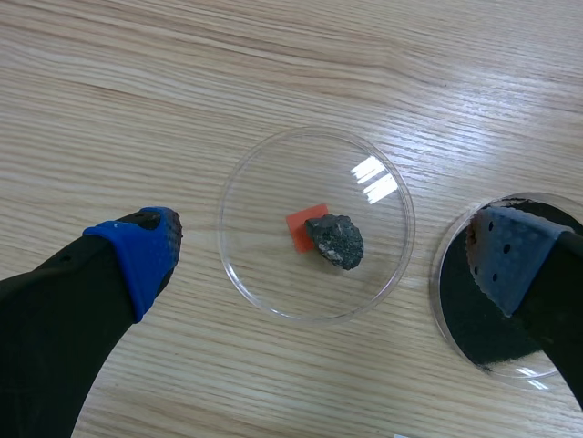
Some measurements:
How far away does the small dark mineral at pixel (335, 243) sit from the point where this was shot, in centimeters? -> roughly 16.0 cm
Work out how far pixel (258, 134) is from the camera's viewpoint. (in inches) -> roughly 7.3 in
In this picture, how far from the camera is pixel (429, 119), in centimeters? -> roughly 18.6 cm
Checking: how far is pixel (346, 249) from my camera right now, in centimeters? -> roughly 15.9 cm
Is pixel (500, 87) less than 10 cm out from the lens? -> no
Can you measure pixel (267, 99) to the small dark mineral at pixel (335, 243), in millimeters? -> roughly 85 mm
